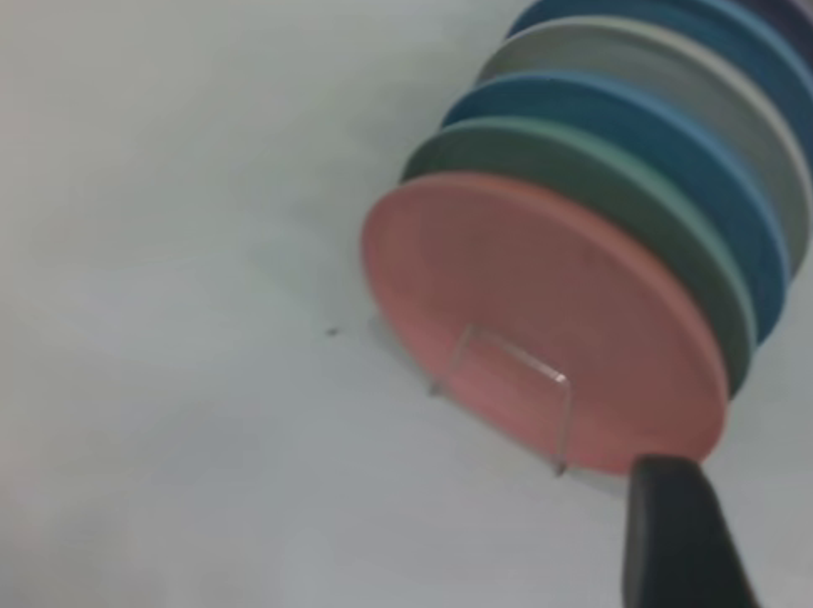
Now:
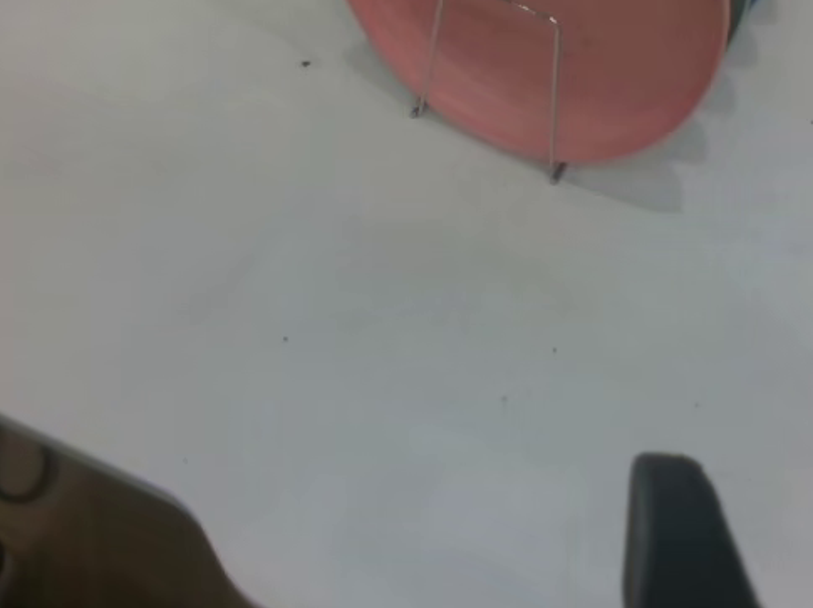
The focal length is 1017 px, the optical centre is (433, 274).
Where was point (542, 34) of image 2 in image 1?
[556, 365]
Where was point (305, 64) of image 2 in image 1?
[334, 334]
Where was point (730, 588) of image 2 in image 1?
on the gripper
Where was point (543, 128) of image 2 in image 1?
[552, 432]
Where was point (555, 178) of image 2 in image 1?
[560, 472]
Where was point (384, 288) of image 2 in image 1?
[396, 588]
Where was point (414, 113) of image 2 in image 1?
[432, 391]
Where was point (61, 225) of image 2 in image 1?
[100, 504]
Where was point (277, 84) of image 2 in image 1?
[306, 355]
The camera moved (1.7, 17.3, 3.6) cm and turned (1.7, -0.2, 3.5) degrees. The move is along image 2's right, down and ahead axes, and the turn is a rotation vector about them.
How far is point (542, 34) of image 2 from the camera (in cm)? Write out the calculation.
Same point in image 1: (556, 365)
Lens distortion: small
Corrected for the turn = (556, 365) rotated by (-1.7, 0.2, -3.5) degrees = (566, 388)
Parallax in y = 388 - 34 = 354 px
Pixels from centre = 388 - 274 = 114 px
Depth = (focal length * move down - pixels from centre * move ahead) / parallax = (1017 * 17.3 - 114 * 3.6) / 354 = (17594.1 - 410.4) / 354 = 17183.7 / 354 = 48.5 cm
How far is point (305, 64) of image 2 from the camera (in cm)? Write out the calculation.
Same point in image 1: (334, 334)
Lens distortion: small
Corrected for the turn = (334, 334) rotated by (-1.7, 0.2, -3.5) degrees = (342, 370)
Parallax in y = 370 - 64 = 306 px
Pixels from centre = 370 - 274 = 96 px
Depth = (focal length * move down - pixels from centre * move ahead) / parallax = (1017 * 17.3 - 96 * 3.6) / 306 = (17594.1 - 345.6) / 306 = 17248.5 / 306 = 56.4 cm
